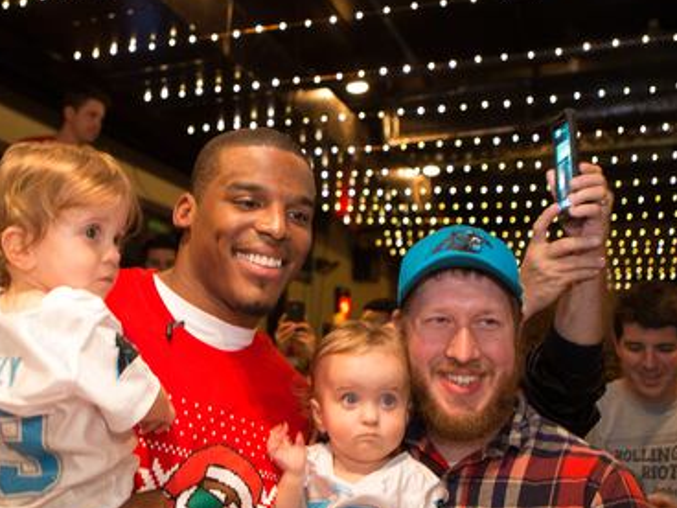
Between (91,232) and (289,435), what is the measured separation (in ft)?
2.22

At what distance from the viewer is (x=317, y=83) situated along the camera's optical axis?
4553mm

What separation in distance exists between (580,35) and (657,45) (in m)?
2.56

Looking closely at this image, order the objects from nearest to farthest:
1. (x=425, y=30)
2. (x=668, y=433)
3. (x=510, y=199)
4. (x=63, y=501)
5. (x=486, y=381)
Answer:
1. (x=63, y=501)
2. (x=486, y=381)
3. (x=668, y=433)
4. (x=510, y=199)
5. (x=425, y=30)

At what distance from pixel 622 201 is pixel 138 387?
281 cm

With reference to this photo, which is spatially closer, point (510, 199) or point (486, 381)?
point (486, 381)

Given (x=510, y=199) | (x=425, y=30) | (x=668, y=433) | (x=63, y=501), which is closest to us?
(x=63, y=501)

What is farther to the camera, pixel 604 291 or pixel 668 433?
pixel 668 433

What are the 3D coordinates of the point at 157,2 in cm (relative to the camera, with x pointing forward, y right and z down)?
(446, -93, -129)

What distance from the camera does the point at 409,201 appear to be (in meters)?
4.72

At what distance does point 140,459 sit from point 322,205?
362 centimetres

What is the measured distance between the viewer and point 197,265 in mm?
2094

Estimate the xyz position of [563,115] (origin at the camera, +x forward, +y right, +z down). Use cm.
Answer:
(206, 51, -32)

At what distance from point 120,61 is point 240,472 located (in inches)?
153

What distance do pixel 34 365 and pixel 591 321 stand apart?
4.16 ft

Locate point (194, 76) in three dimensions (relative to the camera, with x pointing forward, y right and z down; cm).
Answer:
(518, -85, -105)

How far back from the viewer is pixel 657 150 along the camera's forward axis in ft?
12.3

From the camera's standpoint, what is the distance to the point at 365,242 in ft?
25.2

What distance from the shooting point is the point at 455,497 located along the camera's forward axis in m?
1.87

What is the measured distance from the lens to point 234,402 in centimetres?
196

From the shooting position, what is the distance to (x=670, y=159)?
12.4 ft

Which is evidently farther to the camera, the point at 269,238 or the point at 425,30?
the point at 425,30

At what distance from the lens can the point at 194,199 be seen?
2194 millimetres
